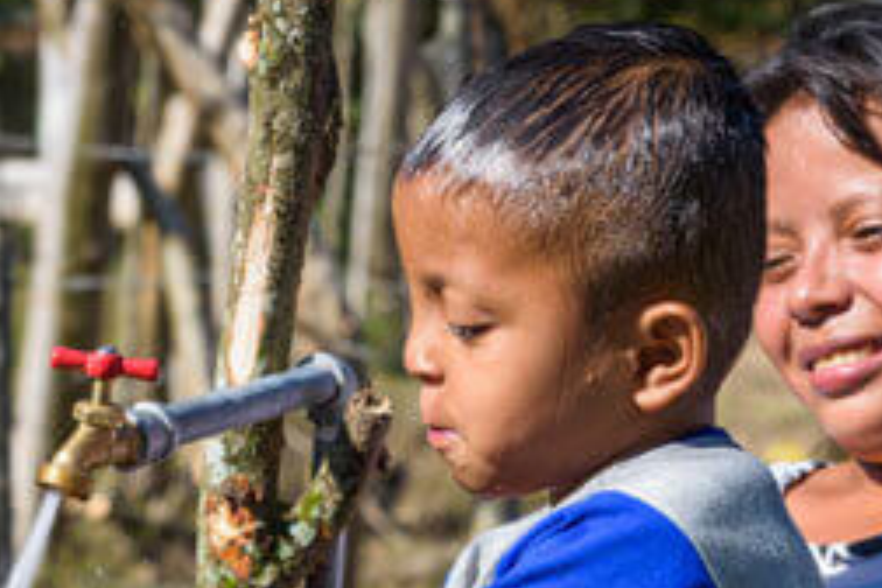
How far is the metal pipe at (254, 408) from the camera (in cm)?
126.0
